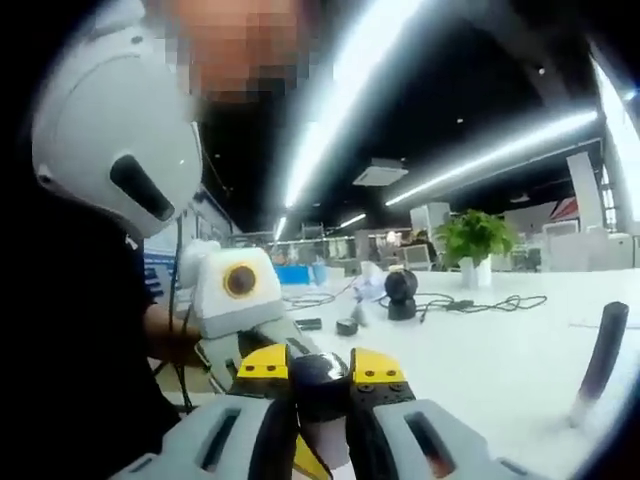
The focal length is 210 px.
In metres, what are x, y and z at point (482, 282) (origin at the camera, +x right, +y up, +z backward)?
(0.603, -0.142, -0.677)

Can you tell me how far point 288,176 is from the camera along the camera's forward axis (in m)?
3.850

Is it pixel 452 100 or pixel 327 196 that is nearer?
pixel 452 100

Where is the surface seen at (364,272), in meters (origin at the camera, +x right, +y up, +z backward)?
(0.138, -0.105, -0.856)

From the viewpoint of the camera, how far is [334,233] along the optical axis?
5.566 m

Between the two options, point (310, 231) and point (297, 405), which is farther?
point (310, 231)

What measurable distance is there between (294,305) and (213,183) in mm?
3530

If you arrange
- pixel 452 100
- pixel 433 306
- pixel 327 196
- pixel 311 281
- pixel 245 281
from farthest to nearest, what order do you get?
pixel 327 196
pixel 452 100
pixel 311 281
pixel 433 306
pixel 245 281

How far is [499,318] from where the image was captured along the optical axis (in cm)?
35.5

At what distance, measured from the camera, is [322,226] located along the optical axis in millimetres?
5629

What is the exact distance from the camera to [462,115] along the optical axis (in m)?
2.027

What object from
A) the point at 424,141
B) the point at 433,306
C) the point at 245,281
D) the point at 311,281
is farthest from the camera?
the point at 424,141

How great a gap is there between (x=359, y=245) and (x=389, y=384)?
541.7 cm

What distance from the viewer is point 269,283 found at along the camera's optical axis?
168 mm

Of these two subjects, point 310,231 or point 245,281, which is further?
point 310,231

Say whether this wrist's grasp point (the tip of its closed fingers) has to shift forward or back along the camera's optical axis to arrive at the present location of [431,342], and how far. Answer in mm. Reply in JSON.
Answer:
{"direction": "forward", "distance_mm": 222}

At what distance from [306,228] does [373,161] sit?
2.793 meters

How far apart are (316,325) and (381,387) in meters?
0.508

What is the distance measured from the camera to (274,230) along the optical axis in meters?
5.547

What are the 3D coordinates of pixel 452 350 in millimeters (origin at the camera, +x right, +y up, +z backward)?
(213, -182, -295)

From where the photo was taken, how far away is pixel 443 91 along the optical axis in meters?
1.680

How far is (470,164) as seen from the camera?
3031 mm

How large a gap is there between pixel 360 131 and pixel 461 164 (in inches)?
82.86

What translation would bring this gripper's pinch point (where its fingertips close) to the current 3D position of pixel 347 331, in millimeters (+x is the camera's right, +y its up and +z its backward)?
(27, -142, -337)

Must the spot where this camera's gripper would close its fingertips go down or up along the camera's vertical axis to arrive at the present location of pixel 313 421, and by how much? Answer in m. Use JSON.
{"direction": "down", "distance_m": 0.027}

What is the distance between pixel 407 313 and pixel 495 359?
302 mm

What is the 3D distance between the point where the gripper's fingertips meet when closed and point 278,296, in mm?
73
